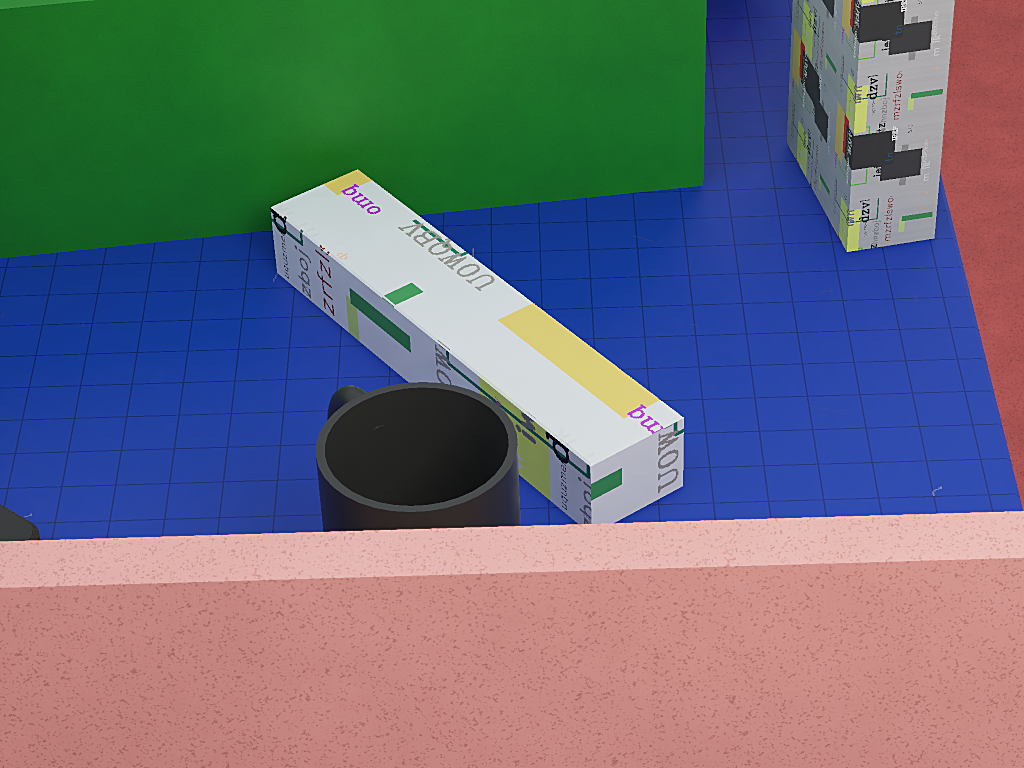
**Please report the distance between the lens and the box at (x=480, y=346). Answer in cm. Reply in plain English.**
The depth of the box at (x=480, y=346) is 101.3 cm.

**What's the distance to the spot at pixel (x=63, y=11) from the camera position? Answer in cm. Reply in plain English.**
The range from the camera to the spot at pixel (x=63, y=11) is 105.9 cm.

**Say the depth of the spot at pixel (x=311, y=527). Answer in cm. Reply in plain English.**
The z-distance from the camera to the spot at pixel (x=311, y=527) is 98.7 cm.

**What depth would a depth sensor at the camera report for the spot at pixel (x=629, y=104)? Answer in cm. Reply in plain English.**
Along the camera's viewing axis, the spot at pixel (x=629, y=104) is 112.4 cm out.

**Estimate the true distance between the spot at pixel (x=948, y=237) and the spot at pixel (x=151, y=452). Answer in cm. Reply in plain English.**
The distance from the spot at pixel (x=948, y=237) to the spot at pixel (x=151, y=452) is 34.9 cm.

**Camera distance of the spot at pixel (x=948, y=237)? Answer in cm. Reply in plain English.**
Measured from the camera, the spot at pixel (x=948, y=237) is 111.9 cm away.

